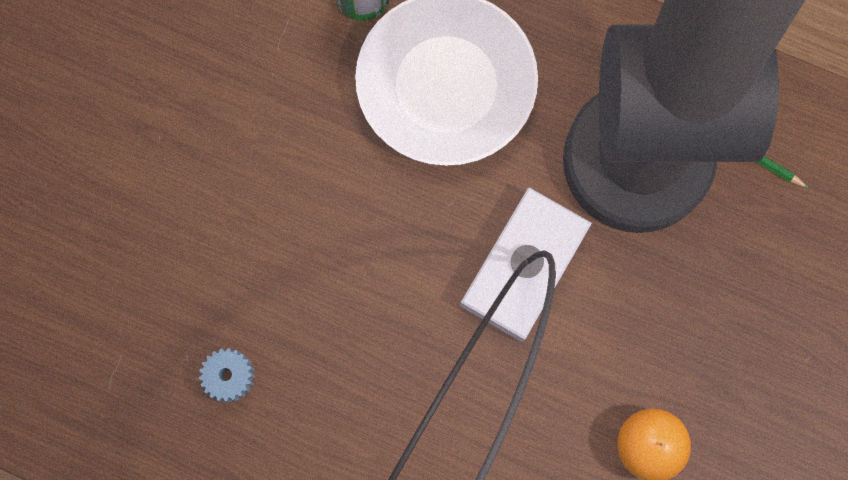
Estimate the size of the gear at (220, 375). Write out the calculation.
Actual span ≈ 4.6 cm
Opposite edges: (199, 378), (251, 372)
Apparent span = sqrt((251 - 199)^2 + (378 - 372)^2) = 52 px
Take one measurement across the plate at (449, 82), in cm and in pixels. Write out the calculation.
Actual span ≈ 17.1 cm
Opposite edges: (356, 82), (537, 82)
Apparent span = 537 - 356 = 181 px
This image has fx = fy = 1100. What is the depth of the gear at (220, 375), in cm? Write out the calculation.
Depth = focal length * actual span / apparent span = 1100 * 4.6 / 52 = 97.3 cm
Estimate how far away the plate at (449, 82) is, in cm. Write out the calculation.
Depth = focal length * actual span / apparent span = 1100 * 17.1 / 181 = 103.9 cm
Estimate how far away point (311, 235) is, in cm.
103.4
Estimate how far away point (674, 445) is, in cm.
94.0
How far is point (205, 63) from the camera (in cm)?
106.8
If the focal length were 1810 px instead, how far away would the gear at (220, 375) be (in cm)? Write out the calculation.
Depth = focal length * actual span / apparent span = 1810 * 4.6 / 52 = 160.1 cm
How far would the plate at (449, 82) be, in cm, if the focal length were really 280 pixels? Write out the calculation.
Depth = focal length * actual span / apparent span = 280 * 17.1 / 181 = 26.5 cm
